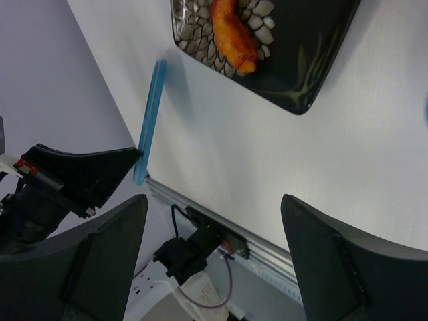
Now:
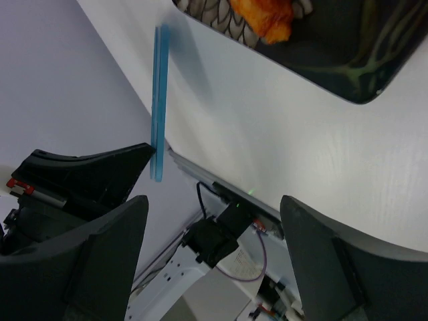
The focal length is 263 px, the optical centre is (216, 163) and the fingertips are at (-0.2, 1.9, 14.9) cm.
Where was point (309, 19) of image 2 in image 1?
[267, 60]
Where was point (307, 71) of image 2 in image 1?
[267, 94]
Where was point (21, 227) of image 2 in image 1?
[16, 207]
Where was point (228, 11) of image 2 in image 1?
[214, 52]
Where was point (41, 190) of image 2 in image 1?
[44, 172]
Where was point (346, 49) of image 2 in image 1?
[290, 80]
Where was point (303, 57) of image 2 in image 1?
[264, 85]
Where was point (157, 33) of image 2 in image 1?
[157, 65]
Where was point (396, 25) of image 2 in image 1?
[315, 65]
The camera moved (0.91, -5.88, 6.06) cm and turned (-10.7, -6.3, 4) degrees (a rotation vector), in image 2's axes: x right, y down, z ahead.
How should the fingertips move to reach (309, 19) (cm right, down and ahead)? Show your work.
In image 1: (267, 60)
Lens distortion: small
With the camera's turn undone = (267, 60) rotated by (10.7, 6.3, -4) degrees = (295, -11)
Shift in y = -11 - 19 = -30 px
Pixels from centre = -11 - 163 = -174 px
Depth = (focal length * move down - pixels from centre * move ahead) / shift = (263 * (-5.88) - (-174) * 6.06) / (-30) = (-1546.44 - (-1054.44)) / (-30) = -492 / (-30) = 16.4 cm
Right of the camera ≈ 5.9 cm
Down from the camera ≈ -9.1 cm
Offset = (right, down, depth) - fingertips = (5.9, -9.1, 16.4) - (-0.2, 1.9, 14.9) = (6.1, -11.0, 1.5) cm
Would the fingertips close on that exact spot? no
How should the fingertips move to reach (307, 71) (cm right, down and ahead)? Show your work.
In image 1: (267, 94)
Lens distortion: small
With the camera's turn undone = (267, 94) rotated by (10.7, 6.3, -4) degrees = (295, 30)
Shift in y = 30 - 71 = -41 px
Pixels from centre = 30 - 163 = -133 px
Depth = (focal length * move down - pixels from centre * move ahead) / shift = (263 * (-5.88) - (-133) * 6.06) / (-41) = (-1546.44 - (-805.98)) / (-41) = -740.46 / (-41) = 18.1 cm
Right of the camera = (x - centre x) * depth / focal length = (307 - 216) * 18.1 / 263 = 6.3 cm
Down from the camera = (y - centre y) * depth / focal length = (71 - 163) * 18.1 / 263 = -6.3 cm
Offset = (right, down, depth) - fingertips = (6.3, -6.3, 18.1) - (-0.2, 1.9, 14.9) = (6.5, -8.2, 3.2) cm
Would the fingertips close on that exact spot? no
